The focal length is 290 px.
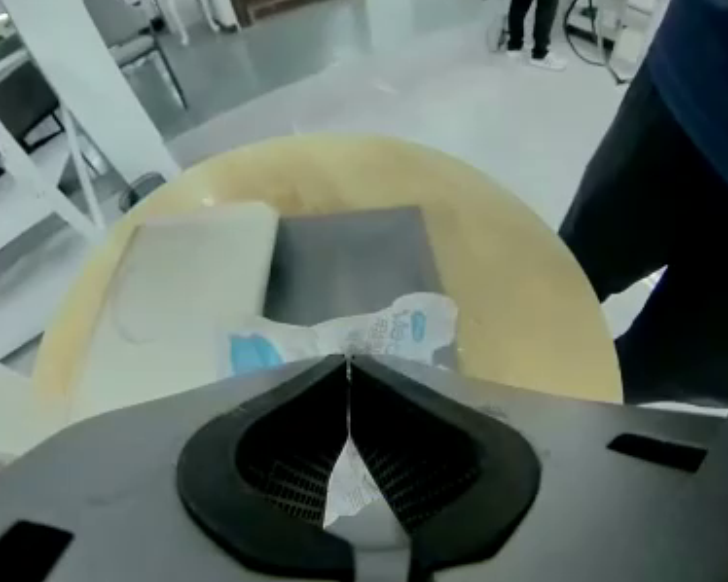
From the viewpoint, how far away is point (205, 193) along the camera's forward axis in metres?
0.356

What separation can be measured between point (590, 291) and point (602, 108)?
198.3 cm

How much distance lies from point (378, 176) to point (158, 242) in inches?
9.47

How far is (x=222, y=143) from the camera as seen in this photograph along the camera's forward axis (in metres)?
1.419

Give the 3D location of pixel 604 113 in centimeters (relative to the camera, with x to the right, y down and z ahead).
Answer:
(149.0, -95.5, 129.0)

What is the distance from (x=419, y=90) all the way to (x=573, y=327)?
5.812 feet

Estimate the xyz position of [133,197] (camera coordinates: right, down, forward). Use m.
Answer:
(-1.080, -0.381, 1.092)

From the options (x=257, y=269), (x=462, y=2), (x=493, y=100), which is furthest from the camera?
(x=462, y=2)

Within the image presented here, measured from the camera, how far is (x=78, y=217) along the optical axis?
27.73 inches

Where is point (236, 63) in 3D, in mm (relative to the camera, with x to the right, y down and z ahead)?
(-991, -1714, 1685)

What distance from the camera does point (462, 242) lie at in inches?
10.83

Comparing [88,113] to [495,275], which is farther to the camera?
[88,113]

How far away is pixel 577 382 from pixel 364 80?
1.936 meters

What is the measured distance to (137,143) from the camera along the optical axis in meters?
1.012

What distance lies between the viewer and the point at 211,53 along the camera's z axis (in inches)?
74.52

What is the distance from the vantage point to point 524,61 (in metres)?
1.560

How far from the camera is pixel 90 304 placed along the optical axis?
30.4cm

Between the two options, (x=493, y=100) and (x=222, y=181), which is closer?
(x=222, y=181)

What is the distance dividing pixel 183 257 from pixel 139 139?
138.7 centimetres

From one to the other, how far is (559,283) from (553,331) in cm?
4.5

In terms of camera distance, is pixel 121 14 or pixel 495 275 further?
pixel 121 14

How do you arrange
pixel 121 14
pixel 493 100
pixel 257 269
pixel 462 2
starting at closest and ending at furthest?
pixel 257 269
pixel 121 14
pixel 493 100
pixel 462 2

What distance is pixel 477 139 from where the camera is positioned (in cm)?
130.2
